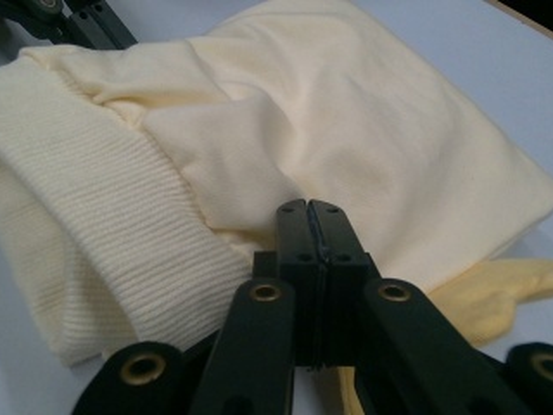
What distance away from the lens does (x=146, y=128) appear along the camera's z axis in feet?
0.291

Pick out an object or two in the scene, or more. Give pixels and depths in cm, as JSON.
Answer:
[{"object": "fabric", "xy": [358, 113], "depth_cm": 13.2}]

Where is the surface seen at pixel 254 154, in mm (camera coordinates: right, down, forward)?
(-5, -13, 93)

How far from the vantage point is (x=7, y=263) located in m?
0.124

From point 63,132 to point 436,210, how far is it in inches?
4.27

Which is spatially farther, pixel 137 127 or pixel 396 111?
pixel 396 111

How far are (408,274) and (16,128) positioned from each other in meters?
0.103

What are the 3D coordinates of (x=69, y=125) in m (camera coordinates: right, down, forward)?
(-0.049, -0.019, 0.088)

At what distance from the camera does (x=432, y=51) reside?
0.941ft

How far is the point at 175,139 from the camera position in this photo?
0.283 ft

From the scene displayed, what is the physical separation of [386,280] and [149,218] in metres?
0.051

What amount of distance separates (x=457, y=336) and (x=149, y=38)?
22.9 cm

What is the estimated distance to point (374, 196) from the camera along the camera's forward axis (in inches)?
4.42

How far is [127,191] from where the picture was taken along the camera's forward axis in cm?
8.3

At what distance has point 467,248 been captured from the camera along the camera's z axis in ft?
0.364

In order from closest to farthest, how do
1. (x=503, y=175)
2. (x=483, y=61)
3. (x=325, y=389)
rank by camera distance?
(x=325, y=389), (x=503, y=175), (x=483, y=61)

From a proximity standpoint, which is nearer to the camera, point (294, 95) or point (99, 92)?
point (99, 92)

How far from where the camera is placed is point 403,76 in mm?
169
